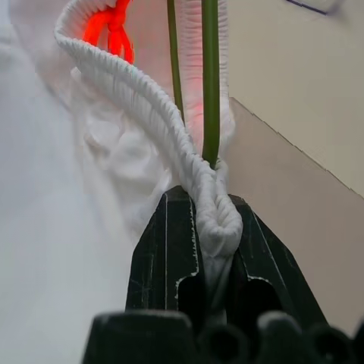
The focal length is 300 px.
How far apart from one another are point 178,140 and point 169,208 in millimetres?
22

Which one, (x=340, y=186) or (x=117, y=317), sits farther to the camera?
(x=340, y=186)

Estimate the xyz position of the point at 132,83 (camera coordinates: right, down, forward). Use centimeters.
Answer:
(-1.7, -3.3, 10.0)

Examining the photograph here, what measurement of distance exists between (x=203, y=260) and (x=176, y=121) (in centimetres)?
4.1

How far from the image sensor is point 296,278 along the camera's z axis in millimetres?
61

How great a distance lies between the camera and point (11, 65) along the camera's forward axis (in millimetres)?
212

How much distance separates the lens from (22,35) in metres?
0.219

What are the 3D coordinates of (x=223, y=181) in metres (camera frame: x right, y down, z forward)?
(0.011, 0.000, 0.077)

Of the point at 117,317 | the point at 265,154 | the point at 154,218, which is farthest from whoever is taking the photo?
the point at 265,154

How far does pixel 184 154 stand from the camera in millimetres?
81

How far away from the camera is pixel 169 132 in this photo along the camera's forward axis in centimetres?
8.8

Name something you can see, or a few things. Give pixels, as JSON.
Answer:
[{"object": "wire hanger", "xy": [208, 83]}]

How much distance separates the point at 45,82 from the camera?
207 millimetres

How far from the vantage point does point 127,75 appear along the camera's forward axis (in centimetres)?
10.1

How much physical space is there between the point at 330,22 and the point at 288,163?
262mm

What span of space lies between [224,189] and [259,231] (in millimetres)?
14

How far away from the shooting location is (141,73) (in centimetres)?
9.8

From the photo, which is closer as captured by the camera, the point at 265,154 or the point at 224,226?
the point at 224,226
